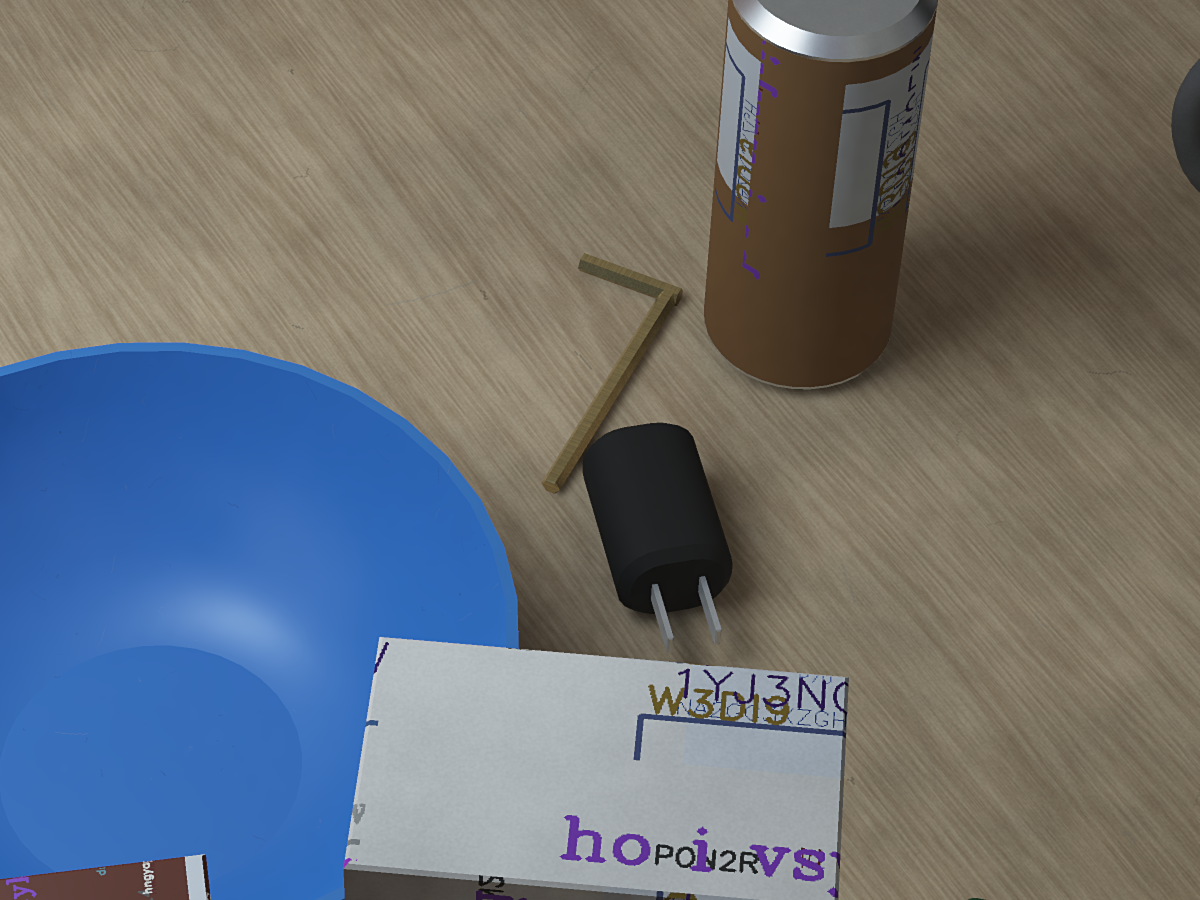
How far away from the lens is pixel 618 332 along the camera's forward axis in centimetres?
98.9

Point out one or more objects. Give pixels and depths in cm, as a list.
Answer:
- plug [658, 522]: 91.2 cm
- hex key [623, 364]: 97.5 cm

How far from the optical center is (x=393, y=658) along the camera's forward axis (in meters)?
0.714

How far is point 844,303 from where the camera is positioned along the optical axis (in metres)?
0.948

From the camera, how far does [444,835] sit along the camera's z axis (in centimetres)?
68.7

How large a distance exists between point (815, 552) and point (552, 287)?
118mm

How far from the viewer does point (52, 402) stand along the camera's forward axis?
2.955ft

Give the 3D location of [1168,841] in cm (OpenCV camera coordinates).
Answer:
(14.3, 9.9, 88.5)

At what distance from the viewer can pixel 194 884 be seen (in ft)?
2.104

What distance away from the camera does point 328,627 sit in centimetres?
90.4

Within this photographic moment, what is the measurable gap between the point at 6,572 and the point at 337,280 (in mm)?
146

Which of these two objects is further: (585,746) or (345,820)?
(345,820)

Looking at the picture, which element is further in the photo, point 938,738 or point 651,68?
point 651,68

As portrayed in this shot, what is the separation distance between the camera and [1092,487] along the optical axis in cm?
95.8

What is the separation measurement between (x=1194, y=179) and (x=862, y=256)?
116 mm

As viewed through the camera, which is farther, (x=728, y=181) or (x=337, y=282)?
(x=337, y=282)

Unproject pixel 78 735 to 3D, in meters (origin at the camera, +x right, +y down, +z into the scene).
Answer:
(-0.132, 0.072, 0.891)

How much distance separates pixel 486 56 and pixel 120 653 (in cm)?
24.6
